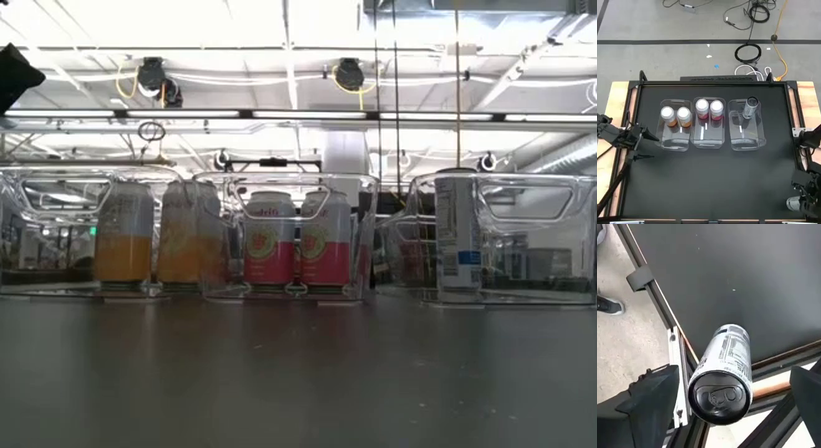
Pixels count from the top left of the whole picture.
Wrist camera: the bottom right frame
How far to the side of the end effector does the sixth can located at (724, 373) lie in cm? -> 0.4 left
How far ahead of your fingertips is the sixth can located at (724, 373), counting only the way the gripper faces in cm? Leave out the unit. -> 5.0
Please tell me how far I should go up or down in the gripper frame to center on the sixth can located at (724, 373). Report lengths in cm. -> 3.0 down
